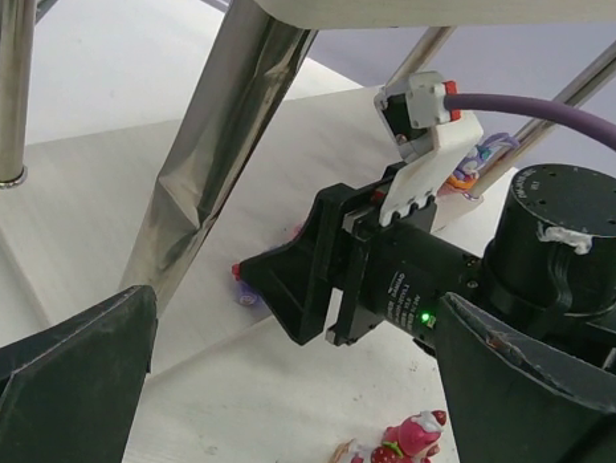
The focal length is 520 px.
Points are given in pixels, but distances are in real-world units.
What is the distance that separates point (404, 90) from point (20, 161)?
0.263m

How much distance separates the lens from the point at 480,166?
1.792 ft

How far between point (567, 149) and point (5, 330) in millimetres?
825

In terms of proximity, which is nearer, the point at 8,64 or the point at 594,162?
the point at 8,64

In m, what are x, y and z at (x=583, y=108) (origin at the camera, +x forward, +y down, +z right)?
(0.788, -0.187, 0.419)

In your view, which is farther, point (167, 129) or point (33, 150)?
point (167, 129)

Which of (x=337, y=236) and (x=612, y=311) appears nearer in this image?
(x=612, y=311)

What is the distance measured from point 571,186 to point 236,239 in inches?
10.57

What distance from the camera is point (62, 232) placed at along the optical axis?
359 millimetres

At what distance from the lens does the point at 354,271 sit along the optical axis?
27.9 centimetres

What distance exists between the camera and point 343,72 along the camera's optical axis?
31.19 inches

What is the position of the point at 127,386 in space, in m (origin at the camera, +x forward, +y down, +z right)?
(0.128, 0.038, -0.044)

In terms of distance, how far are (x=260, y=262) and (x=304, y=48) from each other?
0.215 m

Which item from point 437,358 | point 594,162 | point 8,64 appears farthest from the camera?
point 594,162

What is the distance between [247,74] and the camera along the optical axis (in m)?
0.146

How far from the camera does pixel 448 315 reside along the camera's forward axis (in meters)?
0.134

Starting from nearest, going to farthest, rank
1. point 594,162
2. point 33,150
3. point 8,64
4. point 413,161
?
1. point 413,161
2. point 8,64
3. point 33,150
4. point 594,162

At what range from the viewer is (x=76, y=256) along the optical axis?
1.156ft

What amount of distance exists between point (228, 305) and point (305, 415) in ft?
0.411

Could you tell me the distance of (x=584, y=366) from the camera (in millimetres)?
91

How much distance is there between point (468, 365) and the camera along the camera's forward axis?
116 mm

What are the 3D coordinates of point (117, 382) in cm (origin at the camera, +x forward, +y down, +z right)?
(12.1, 3.5, -4.5)

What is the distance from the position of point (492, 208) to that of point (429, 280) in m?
0.533
